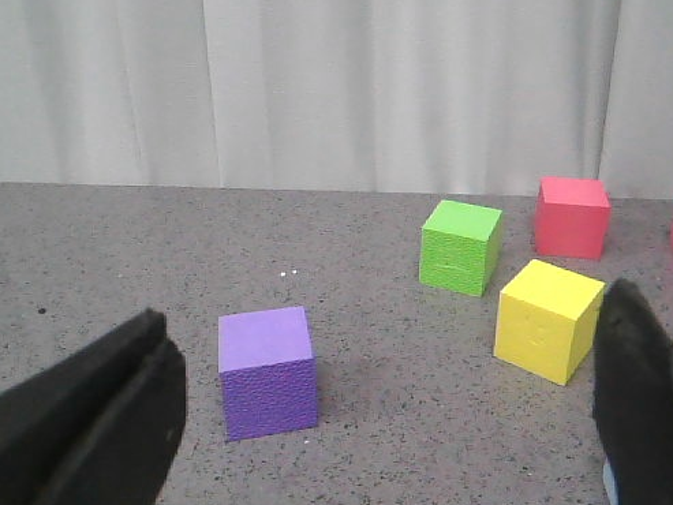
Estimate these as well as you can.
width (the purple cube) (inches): 2.3
